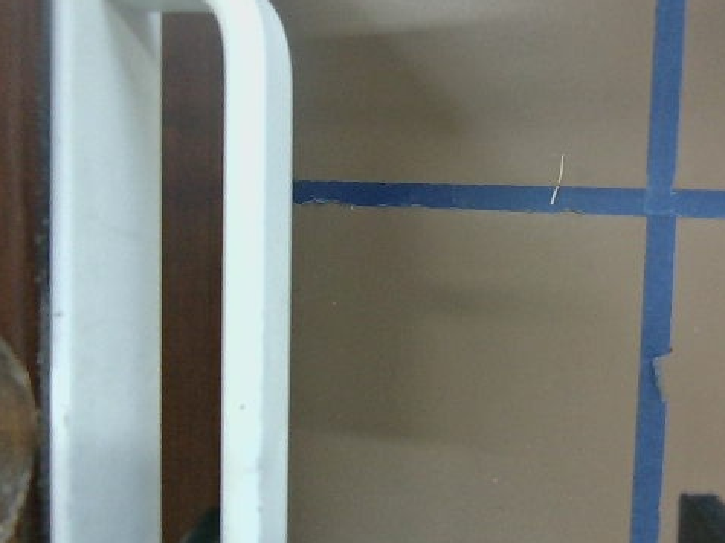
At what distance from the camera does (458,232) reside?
0.271 metres

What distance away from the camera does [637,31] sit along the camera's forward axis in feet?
0.803

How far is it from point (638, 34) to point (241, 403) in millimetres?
202

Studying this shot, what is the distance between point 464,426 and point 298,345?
0.076 m

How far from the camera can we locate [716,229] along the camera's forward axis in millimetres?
239

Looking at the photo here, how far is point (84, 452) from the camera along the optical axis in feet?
0.436

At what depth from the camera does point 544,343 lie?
0.261m

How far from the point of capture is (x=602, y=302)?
0.832 feet

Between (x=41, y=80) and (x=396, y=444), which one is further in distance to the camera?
(x=396, y=444)

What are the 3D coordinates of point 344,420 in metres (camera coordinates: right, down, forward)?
(-0.007, 0.061, 0.291)

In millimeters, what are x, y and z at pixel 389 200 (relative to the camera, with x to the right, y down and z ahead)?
(11, -28, 280)

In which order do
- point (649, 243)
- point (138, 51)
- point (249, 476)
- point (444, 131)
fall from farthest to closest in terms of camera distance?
point (444, 131)
point (649, 243)
point (138, 51)
point (249, 476)

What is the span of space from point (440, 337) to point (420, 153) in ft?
0.239

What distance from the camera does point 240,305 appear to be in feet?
0.404

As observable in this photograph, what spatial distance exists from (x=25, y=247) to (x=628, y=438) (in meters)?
0.209

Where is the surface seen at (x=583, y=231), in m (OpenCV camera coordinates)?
(0.081, -0.015, 0.254)

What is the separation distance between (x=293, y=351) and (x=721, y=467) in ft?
0.550

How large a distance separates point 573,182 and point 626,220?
24 millimetres

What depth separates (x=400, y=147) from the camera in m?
0.277

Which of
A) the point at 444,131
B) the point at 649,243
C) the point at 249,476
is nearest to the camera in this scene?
the point at 249,476

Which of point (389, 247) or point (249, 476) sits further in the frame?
point (389, 247)

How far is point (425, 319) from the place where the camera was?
0.277m
